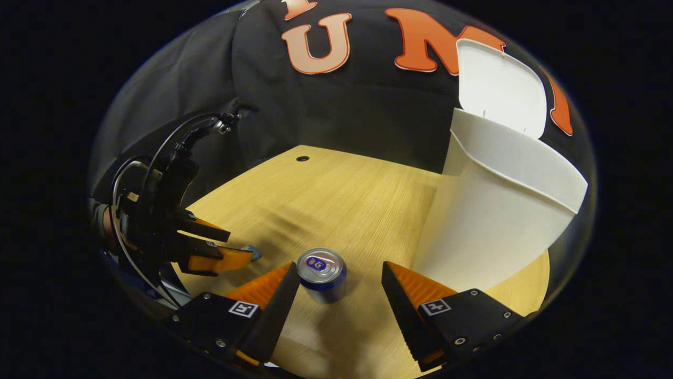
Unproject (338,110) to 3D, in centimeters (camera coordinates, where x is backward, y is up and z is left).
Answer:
(-55.4, 32.2, -0.9)

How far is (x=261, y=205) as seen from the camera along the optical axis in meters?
0.412

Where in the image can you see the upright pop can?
(321,273)

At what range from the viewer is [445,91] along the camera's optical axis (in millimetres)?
321

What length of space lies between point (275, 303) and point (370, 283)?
0.198 meters

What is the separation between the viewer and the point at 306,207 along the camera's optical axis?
0.399 meters

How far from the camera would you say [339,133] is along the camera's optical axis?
633 mm

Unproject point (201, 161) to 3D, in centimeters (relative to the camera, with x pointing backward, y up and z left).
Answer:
(-57.3, 14.7, 59.6)

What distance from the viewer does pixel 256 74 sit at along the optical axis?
533 millimetres

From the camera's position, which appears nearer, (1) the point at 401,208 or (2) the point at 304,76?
(1) the point at 401,208

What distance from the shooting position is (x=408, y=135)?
0.499 meters

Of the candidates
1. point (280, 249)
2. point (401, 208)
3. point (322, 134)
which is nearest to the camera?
point (280, 249)

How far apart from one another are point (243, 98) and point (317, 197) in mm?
682

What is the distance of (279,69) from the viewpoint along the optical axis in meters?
0.506

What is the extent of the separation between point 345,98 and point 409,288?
0.592 meters

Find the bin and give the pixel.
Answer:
[501, 209]

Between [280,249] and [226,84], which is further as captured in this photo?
[226,84]

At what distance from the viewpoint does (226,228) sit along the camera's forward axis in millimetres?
333

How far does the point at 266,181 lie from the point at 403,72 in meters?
0.559
